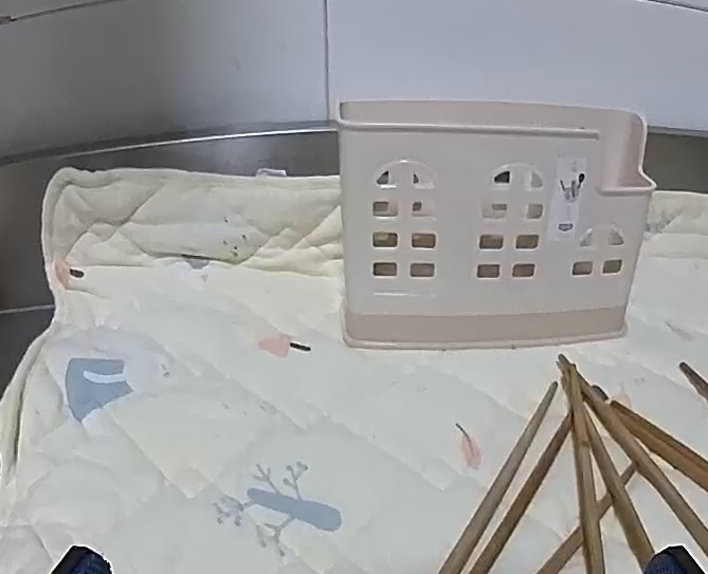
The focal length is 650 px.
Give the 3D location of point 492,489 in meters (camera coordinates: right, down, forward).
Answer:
(0.066, 0.096, 0.296)

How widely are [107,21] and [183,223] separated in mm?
162

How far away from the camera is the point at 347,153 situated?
35.1cm

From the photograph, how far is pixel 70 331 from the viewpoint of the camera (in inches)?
16.06

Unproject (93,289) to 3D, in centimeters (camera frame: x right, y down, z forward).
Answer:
(-18.4, -0.2, 43.8)

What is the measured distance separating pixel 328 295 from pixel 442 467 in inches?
6.93

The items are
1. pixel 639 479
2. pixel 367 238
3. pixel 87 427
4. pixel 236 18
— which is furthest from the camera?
pixel 236 18

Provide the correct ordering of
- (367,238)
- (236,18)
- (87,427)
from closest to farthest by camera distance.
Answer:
(87,427) → (367,238) → (236,18)

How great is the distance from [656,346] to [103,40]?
0.442 m

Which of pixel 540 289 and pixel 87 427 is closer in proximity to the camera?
pixel 87 427

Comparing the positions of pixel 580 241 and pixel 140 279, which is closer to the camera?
pixel 580 241

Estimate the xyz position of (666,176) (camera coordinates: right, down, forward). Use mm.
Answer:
(254, -98, 490)

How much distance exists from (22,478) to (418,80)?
0.373 meters

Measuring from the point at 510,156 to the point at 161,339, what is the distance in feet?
0.789

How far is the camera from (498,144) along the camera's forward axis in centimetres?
34.3

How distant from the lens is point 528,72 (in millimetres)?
470

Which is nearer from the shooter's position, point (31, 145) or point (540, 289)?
point (540, 289)

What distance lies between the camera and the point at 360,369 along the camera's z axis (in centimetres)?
38.7

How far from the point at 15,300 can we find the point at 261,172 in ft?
0.745

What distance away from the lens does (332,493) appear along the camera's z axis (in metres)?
0.298

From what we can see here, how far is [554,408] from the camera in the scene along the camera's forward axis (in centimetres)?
35.0

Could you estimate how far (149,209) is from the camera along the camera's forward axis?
1.431 ft

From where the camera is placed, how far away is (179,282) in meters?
0.451
